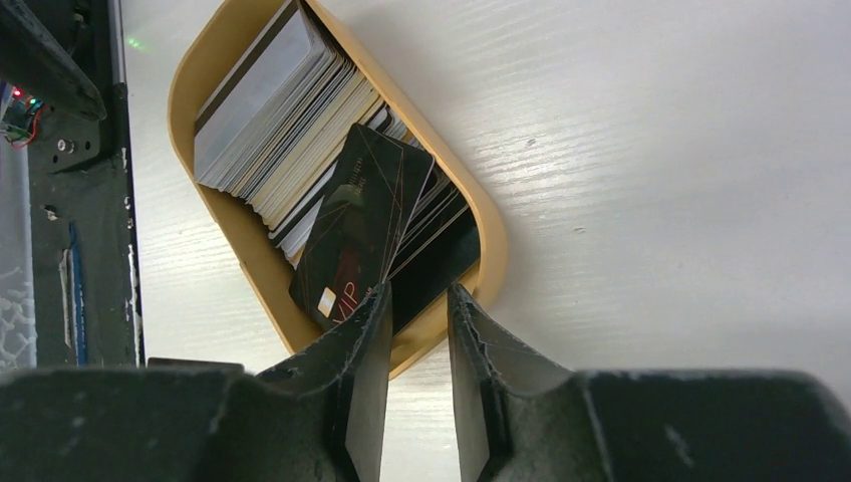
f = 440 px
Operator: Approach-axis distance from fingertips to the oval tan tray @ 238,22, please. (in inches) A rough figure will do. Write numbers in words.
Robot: five inches
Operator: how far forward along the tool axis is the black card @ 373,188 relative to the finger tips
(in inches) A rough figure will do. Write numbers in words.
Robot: two inches
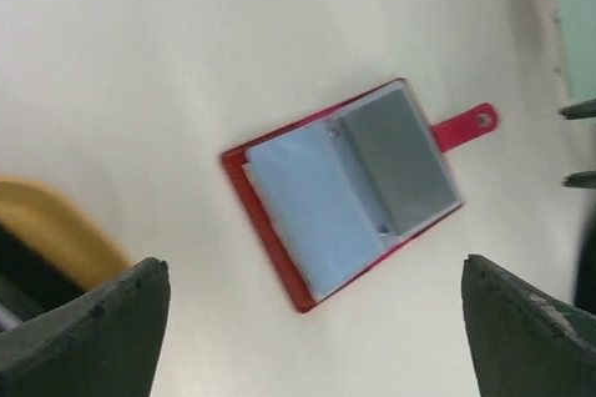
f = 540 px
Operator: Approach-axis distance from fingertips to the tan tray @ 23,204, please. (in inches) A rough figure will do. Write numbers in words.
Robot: three inches
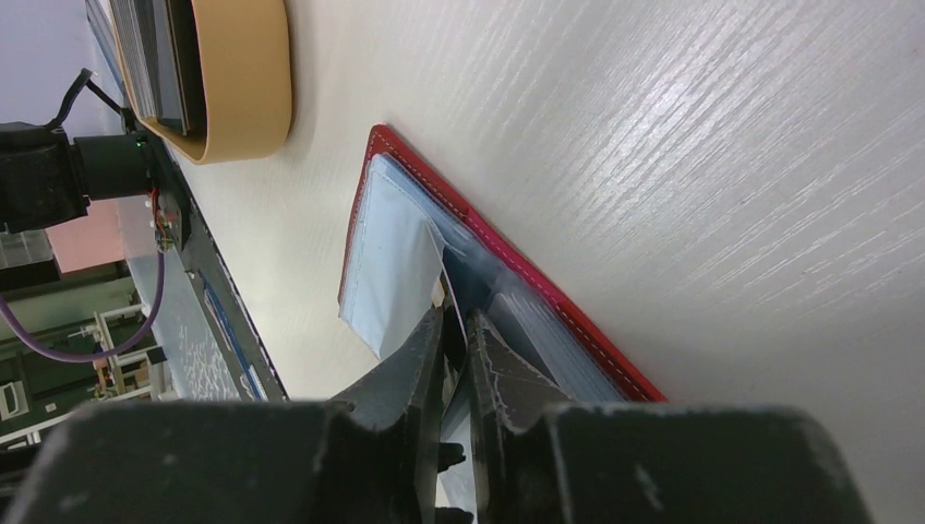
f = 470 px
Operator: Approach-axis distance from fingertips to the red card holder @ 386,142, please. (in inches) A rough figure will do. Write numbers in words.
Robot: three inches
